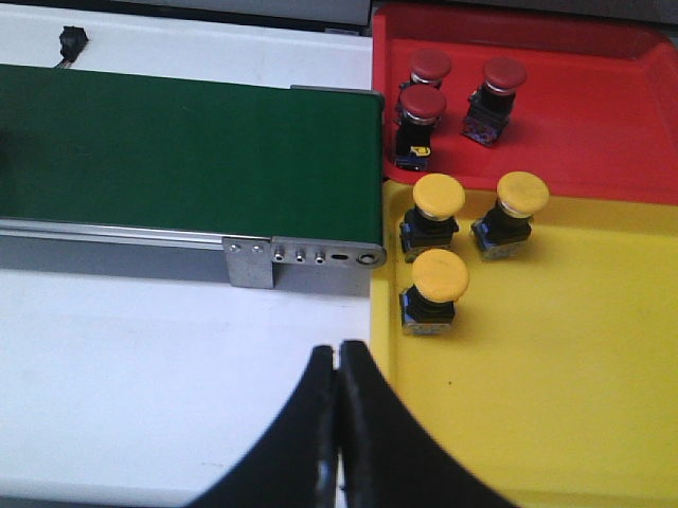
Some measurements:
- Is the yellow tray at column 547, row 391 more or less of a hazard to an arm working on the left side of the view than to one on the right?
- Less
- The red tray at column 591, row 127 would end up on which side, left or right, if the picture were turned through 360°?
- Right
